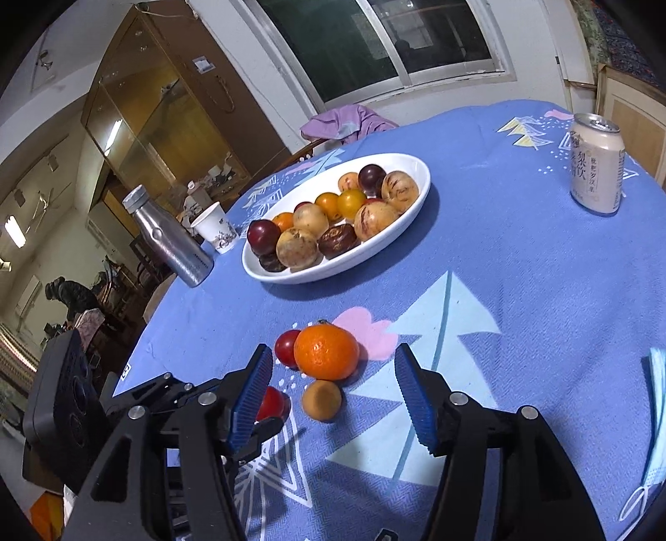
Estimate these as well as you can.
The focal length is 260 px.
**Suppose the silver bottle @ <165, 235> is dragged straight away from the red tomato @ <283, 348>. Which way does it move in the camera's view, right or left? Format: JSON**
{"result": "left"}

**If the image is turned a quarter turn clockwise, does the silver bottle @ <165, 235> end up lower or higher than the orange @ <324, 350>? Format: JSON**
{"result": "higher"}

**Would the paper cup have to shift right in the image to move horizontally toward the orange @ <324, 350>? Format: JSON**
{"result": "yes"}

